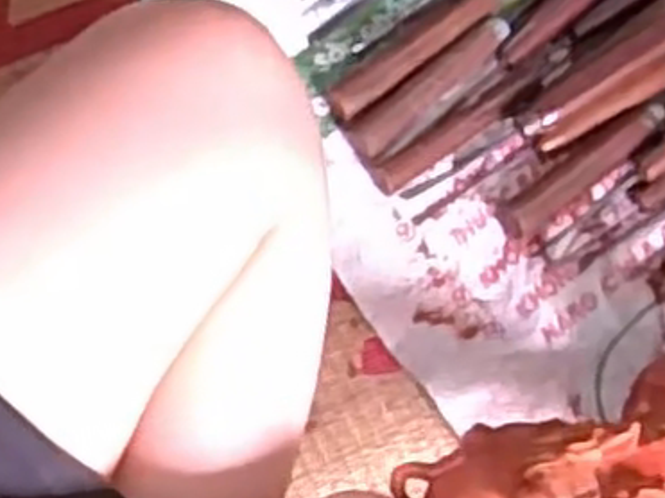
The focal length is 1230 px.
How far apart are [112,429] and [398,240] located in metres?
0.235

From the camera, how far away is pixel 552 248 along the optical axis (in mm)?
666

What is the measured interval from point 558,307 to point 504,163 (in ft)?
0.278

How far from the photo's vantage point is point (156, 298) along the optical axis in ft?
1.604

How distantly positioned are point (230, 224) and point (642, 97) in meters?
0.282

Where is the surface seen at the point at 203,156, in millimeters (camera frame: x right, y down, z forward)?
(-52, -37, 493)

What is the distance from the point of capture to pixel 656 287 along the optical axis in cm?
66.8

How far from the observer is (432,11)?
692mm

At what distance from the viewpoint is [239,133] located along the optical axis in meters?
0.503

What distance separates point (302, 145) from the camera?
52.4 cm

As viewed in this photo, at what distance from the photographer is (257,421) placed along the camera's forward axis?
51.2 centimetres

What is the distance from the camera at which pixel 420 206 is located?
0.671 m

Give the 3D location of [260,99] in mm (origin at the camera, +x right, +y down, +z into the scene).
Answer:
(-30, -62, 512)

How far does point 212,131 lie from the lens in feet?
1.629

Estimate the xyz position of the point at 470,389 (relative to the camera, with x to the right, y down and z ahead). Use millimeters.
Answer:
(71, 73, 642)

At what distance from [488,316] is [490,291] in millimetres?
14
